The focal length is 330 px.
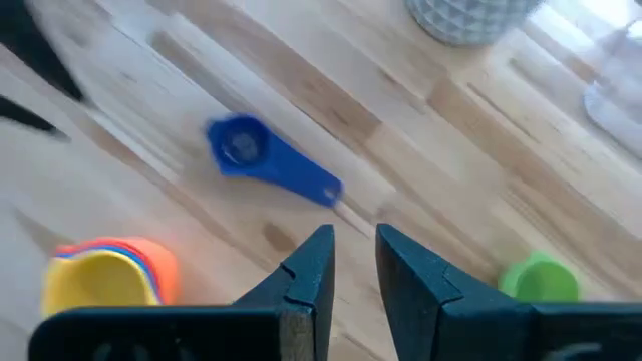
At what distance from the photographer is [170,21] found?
1.049ft

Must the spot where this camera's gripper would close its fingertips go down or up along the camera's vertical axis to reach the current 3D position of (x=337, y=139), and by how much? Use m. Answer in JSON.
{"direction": "up", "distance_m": 0.059}

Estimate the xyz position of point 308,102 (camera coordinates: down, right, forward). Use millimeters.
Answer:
(-78, -19, 322)

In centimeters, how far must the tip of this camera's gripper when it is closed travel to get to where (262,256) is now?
21.4

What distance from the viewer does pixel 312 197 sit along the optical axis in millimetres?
301

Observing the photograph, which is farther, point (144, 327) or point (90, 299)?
point (90, 299)

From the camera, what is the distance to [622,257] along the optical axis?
0.330 metres

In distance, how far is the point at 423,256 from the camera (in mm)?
80

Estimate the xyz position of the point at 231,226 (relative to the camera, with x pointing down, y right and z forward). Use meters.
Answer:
(0.042, -0.090, 0.304)

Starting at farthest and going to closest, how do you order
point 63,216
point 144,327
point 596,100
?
point 596,100
point 63,216
point 144,327

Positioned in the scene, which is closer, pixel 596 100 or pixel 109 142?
pixel 109 142

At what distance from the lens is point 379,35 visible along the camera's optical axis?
335 mm

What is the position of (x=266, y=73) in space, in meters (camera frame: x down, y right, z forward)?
(-0.107, -0.060, 0.322)

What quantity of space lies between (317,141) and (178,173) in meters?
0.136

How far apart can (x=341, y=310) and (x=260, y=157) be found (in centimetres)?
16.1

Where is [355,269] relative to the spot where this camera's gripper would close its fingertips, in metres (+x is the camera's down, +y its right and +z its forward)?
(0.065, 0.016, 0.200)

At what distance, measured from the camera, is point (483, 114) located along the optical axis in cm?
33.4

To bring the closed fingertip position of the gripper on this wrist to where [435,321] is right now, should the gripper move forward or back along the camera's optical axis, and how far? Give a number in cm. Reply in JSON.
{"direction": "back", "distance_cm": 4.7}

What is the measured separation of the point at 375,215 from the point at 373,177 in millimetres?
36

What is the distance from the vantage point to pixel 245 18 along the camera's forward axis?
1.069 ft

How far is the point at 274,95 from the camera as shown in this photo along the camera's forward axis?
32.0cm

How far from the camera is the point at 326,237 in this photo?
0.092 m

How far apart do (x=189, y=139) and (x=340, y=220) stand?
0.164 metres

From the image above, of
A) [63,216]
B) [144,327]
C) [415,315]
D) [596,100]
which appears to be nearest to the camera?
[144,327]

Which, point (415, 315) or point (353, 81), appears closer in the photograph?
point (415, 315)

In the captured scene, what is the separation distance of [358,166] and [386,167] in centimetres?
2.8

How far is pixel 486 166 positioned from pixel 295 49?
0.227 m
